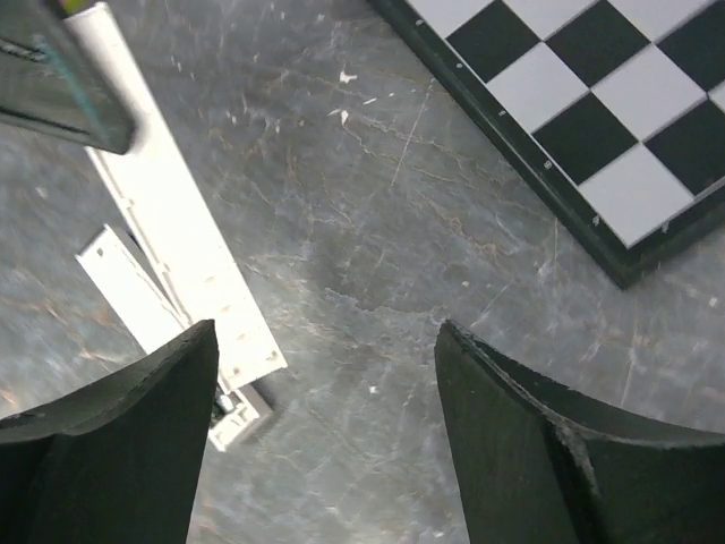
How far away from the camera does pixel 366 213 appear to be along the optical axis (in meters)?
0.28

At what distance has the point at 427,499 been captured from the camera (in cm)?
25.2

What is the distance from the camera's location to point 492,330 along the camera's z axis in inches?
10.18

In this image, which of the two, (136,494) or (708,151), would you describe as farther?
(708,151)

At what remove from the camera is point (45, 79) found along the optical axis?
154 mm

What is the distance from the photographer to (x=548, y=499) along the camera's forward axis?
73 mm

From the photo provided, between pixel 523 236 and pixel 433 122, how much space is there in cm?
8.2

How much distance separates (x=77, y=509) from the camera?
2.52 inches

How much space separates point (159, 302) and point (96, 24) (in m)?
0.15

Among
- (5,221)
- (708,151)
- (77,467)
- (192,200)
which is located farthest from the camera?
(5,221)

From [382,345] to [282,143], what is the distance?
0.14 metres

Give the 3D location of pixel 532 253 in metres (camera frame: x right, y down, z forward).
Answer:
(0.088, -0.010, 0.260)

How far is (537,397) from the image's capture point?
0.09 metres

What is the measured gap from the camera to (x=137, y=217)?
17.6 cm

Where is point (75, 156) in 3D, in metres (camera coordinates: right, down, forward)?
(-0.200, -0.080, 0.327)

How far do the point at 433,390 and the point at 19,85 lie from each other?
0.725 ft

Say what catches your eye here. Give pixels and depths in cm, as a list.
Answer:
- white panel [182, 238]: 18.3 cm

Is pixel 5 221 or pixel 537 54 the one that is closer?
pixel 537 54
